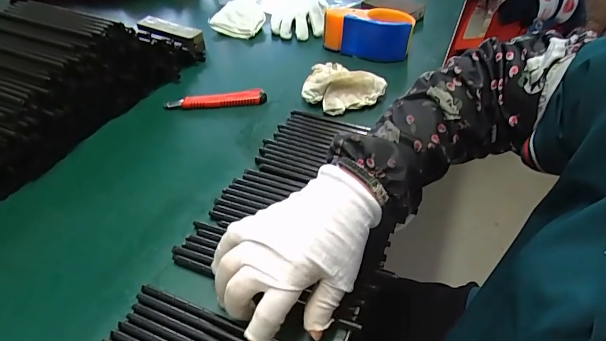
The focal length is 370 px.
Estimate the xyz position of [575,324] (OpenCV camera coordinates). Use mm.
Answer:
(146, 83, 198)

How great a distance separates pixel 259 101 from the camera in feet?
1.689

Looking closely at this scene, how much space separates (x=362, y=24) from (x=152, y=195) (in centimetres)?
40.0

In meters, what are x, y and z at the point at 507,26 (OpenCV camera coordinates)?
(0.903, -0.638, 1.633)

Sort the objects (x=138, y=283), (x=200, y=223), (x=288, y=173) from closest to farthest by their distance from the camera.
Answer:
1. (x=138, y=283)
2. (x=200, y=223)
3. (x=288, y=173)

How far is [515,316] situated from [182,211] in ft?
0.988

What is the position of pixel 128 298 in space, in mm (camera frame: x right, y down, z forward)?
(-148, 108, 314)

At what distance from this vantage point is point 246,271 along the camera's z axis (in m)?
0.266

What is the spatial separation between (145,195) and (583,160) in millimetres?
383

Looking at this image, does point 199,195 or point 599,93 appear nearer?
point 599,93

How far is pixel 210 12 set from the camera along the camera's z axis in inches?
34.85

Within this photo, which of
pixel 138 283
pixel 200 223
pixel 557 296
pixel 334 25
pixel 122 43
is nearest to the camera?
pixel 557 296

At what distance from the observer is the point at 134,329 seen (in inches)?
11.49

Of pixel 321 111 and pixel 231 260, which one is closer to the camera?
pixel 231 260

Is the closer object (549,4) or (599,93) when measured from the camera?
(599,93)

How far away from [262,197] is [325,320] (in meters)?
0.150

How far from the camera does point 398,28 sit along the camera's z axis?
1.858 feet

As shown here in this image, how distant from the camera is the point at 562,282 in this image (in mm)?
213

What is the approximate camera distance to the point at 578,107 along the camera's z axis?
0.244m

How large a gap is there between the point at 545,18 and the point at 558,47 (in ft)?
5.626

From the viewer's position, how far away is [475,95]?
298 mm

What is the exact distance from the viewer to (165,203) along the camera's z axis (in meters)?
0.389

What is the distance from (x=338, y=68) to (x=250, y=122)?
167 mm
